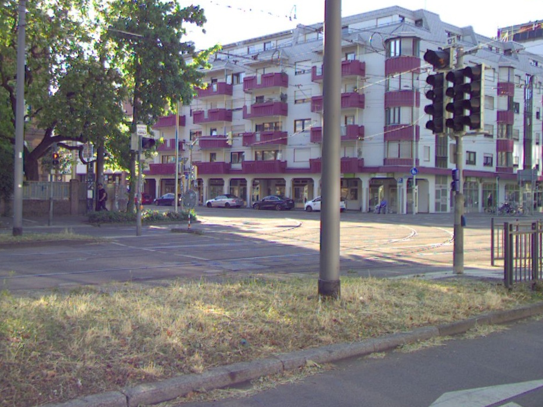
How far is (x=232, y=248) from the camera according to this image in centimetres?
1464

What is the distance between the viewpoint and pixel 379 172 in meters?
52.2

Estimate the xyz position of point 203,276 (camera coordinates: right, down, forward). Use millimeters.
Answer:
(-1061, 1089, 8869)

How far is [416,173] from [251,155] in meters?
15.6

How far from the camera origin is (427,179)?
54.5 meters

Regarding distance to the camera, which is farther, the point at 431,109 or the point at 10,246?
the point at 10,246

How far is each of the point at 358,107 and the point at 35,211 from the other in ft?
110

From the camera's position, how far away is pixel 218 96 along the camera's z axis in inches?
2498

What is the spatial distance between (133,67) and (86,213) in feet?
23.3

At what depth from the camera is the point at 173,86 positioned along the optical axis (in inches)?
984

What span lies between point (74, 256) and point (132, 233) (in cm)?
574

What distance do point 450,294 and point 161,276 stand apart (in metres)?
4.00

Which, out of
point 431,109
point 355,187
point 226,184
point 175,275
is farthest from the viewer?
point 226,184

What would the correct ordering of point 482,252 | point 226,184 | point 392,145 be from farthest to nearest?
point 226,184, point 392,145, point 482,252

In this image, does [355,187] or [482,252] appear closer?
[482,252]

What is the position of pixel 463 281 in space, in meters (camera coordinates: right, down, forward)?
(2.78, 1.10, 9.18)

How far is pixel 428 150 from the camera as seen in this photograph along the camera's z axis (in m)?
54.6

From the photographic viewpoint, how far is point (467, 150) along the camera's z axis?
59949 mm

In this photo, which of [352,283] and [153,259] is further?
[153,259]

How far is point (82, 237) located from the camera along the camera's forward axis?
50.4 feet

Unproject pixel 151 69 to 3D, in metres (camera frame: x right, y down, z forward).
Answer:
(-5.73, -6.19, 26.81)

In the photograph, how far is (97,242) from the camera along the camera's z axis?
15028mm

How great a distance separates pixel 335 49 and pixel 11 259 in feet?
25.7
